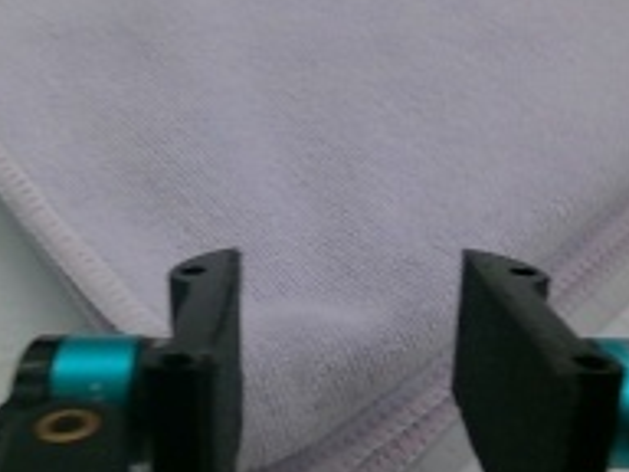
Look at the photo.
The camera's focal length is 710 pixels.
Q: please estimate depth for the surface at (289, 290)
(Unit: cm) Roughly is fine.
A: 14 centimeters
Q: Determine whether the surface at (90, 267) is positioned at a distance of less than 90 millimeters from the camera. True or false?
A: False
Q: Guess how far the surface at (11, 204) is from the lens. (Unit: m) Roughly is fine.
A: 0.15 meters
